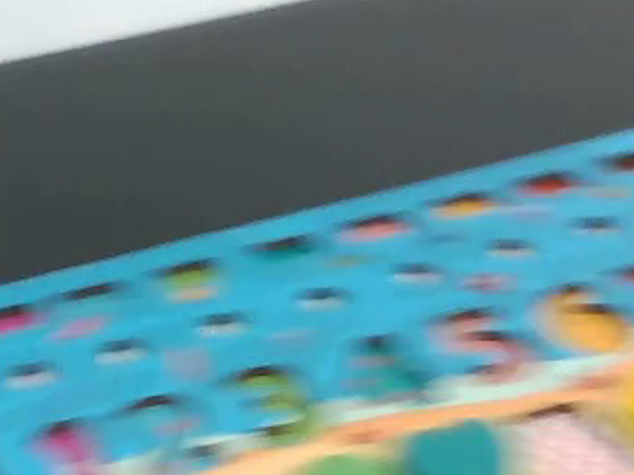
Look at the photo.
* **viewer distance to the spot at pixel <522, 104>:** 610 mm
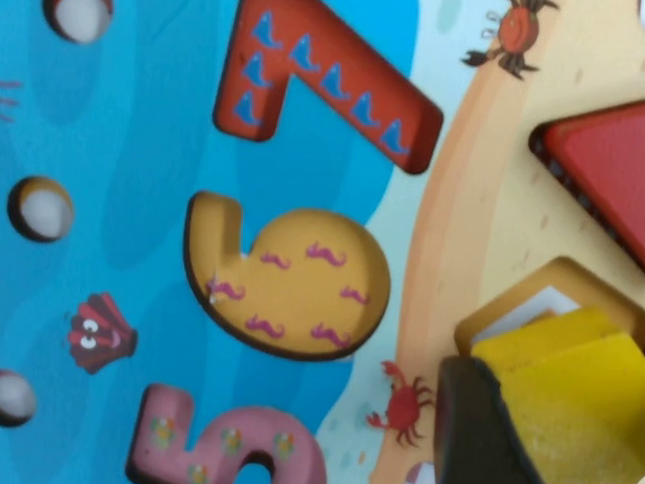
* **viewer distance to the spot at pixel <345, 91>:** 116 mm
